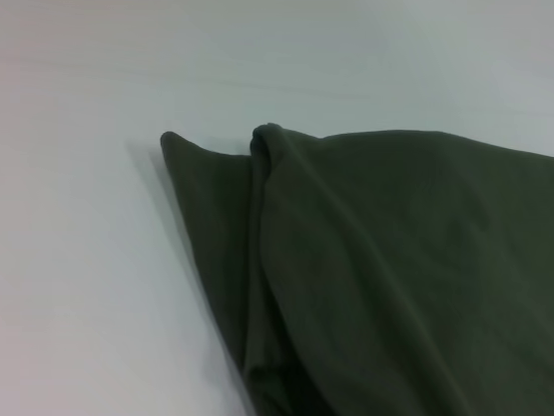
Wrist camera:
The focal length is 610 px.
the shirt located at column 395, row 295 observed depth:
235 millimeters
the spot at pixel column 233, row 121 depth:
364 millimeters
the spot at pixel column 139, row 355 camera range:
223 millimeters
the spot at pixel column 348, row 91 range from camera:
447 millimeters
the spot at pixel column 116, row 389 camera range:
210 millimeters
the spot at pixel column 295, row 304 depth from viewpoint:
233 millimeters
camera-to-spot at pixel column 191, row 79 distance:
386 millimeters
